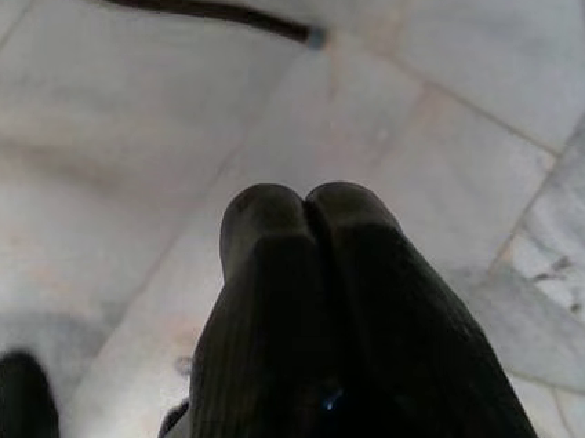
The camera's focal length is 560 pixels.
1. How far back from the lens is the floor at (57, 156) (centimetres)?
64.1
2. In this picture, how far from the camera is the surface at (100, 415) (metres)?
0.628
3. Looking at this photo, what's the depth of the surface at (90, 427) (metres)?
0.628
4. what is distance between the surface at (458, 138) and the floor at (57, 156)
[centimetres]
47.4
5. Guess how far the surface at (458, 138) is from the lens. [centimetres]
66.0
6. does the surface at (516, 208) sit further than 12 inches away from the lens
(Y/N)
Y
